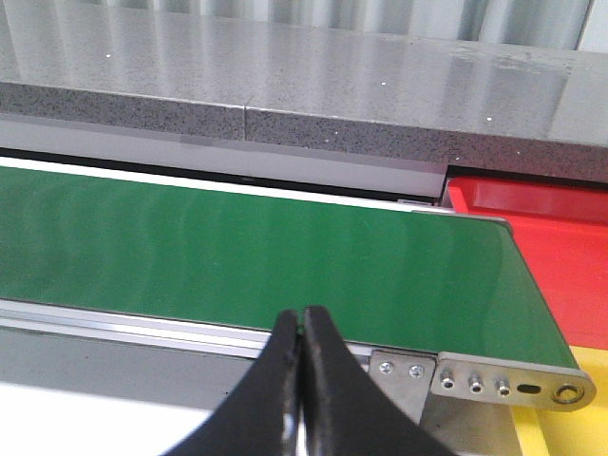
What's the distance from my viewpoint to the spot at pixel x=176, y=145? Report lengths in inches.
I'd estimate 21.4 in.
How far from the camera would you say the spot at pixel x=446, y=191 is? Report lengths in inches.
Maybe 20.6 in.
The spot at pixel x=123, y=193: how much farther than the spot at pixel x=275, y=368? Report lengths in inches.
by 11.3 in
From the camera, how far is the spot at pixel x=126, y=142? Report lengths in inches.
Estimated at 21.7 in.
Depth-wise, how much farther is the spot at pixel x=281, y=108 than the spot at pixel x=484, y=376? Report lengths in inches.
10.1 in, approximately.
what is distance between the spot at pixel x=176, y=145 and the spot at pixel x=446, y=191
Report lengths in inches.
About 12.3 in, straight-line.
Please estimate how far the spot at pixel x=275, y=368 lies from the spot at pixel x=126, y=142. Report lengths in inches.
~20.5 in
